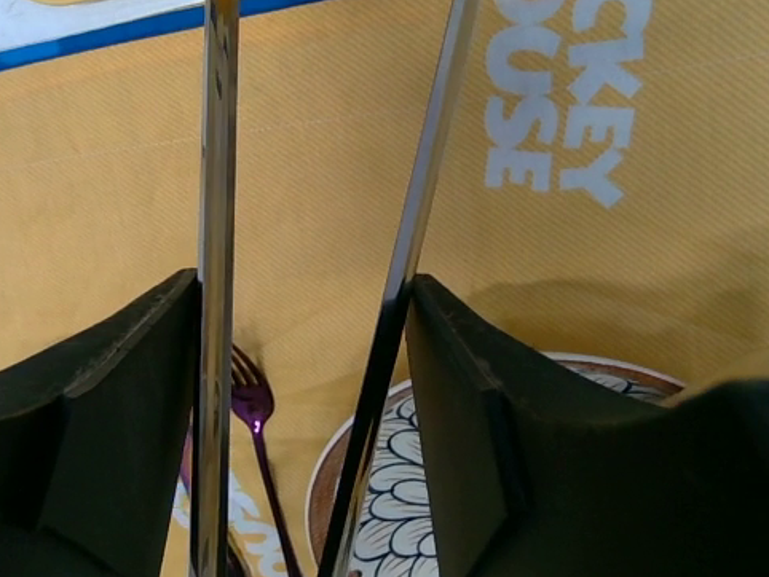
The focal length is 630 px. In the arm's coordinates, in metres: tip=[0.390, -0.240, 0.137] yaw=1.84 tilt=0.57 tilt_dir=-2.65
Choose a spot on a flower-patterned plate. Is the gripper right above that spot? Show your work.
Flower-patterned plate: at (394, 545)
Spot straight below the gripper: (356, 165)
Error right in the image ≈ 0.022 m
Error up in the image ≈ -0.192 m
Image right, in the arm's axes = (cos(yaw), sin(yaw)) = (cos(1.84), sin(1.84)) = (-0.266, 0.964)
Image up, in the arm's axes = (-sin(yaw), cos(yaw)) = (-0.964, -0.266)
Move = error right * image right + error up * image up = 0.022 * (-0.266, 0.964) + (-0.192) * (-0.964, -0.266) = (0.179, 0.072) m
Goal = tip + move = (0.390, -0.240) + (0.179, 0.072) = (0.569, -0.168) m
Length of the move = sqrt(0.179^2 + 0.072^2) = 0.193 m
Lined up (within 0.02 m)? 0.193 >= 0.02, so no
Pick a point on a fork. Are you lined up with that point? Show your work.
Fork: at (252, 405)
Spot straight below the gripper: (356, 165)
Error right in the image ≈ -0.051 m
Error up in the image ≈ -0.124 m
Image right, in the arm's axes = (cos(yaw), sin(yaw)) = (cos(1.84), sin(1.84)) = (-0.266, 0.964)
Image up, in the arm's axes = (-sin(yaw), cos(yaw)) = (-0.964, -0.266)
Move = error right * image right + error up * image up = -0.051 * (-0.266, 0.964) + (-0.124) * (-0.964, -0.266) = (0.133, -0.016) m
Goal = tip + move = (0.390, -0.240) + (0.133, -0.016) = (0.523, -0.256) m
Length of the move = sqrt(0.133^2 + (-0.016)^2) = 0.134 m
Lined up (within 0.02 m)? 0.134 >= 0.02, so no
